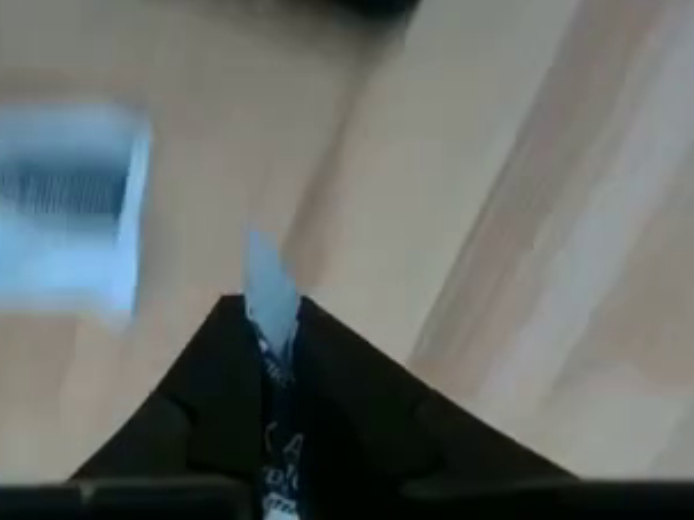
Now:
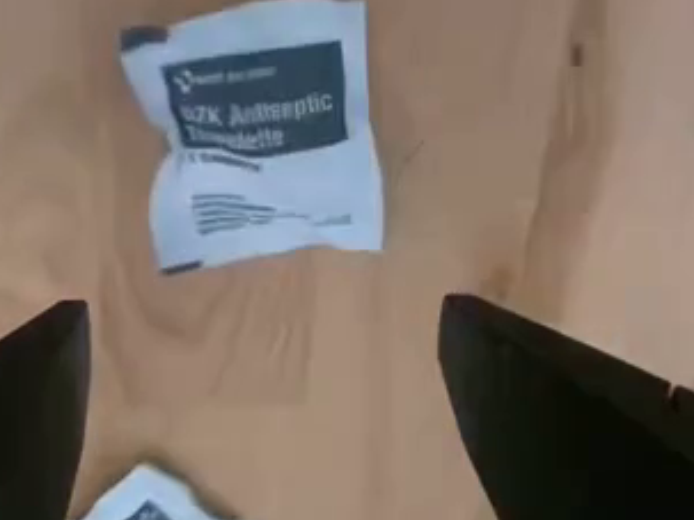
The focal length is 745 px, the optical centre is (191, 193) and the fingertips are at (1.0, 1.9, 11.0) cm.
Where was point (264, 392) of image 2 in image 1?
[23, 395]
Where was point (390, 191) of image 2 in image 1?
[145, 270]
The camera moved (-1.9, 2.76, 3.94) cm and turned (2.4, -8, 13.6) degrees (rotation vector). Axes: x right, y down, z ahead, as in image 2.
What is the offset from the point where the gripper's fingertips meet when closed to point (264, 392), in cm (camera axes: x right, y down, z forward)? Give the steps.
Match in image 1: (23, 395)
Lens distortion: small
Without the rotation = (23, 395) rotated by (-2.4, 8, -13.6) degrees = (182, 447)
Shift in x = 182 - 264 = -82 px
Pixels from centre = 182 - 191 = -9 px
Depth = (focal length * move right - pixels from centre * move ahead) / shift = (745 * (-1.9) - (-9) * 3.94) / (-82) = (-1415.5 - (-35.46)) / (-82) = -1380.04 / (-82) = 16.8 cm
Right of the camera = (x - centre x) * depth / focal length = (264 - 191) * 16.8 / 745 = 1.6 cm
Down from the camera = (y - centre y) * depth / focal length = (392 - 193) * 16.8 / 745 = 4.5 cm
Offset = (right, down, depth) - fingertips = (1.6, 4.5, 16.8) - (1.0, 1.9, 11.0) = (0.6, 2.6, 5.8) cm
Is that point where the fingertips would close? no
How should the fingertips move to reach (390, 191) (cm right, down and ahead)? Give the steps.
Match in image 1: (145, 270)
Lens distortion: small
Without the rotation = (145, 270) rotated by (-2.4, 8, -13.6) degrees = (272, 298)
Shift in x = 272 - 390 = -118 px
Pixels from centre = 272 - 191 = 81 px
Depth = (focal length * move right - pixels from centre * move ahead) / shift = (745 * (-1.9) - 81 * 3.94) / (-118) = (-1415.5 - 319.14) / (-118) = -1734.64 / (-118) = 14.7 cm
Right of the camera = (x - centre x) * depth / focal length = (390 - 191) * 14.7 / 745 = 3.9 cm
Down from the camera = (y - centre y) * depth / focal length = (191 - 193) * 14.7 / 745 = 0.0 cm
Offset = (right, down, depth) - fingertips = (3.9, 0.0, 14.7) - (1.0, 1.9, 11.0) = (2.9, -1.9, 3.7) cm
Is that point where the fingertips would close? no
